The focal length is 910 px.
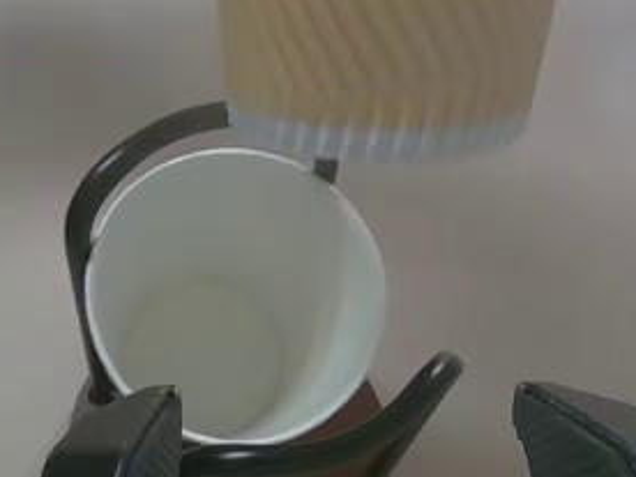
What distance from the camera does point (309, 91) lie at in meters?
0.16

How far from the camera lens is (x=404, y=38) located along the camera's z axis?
149 millimetres

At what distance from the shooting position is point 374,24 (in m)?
0.15

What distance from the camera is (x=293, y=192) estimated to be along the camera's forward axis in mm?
239

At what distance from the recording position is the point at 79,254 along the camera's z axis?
218 millimetres
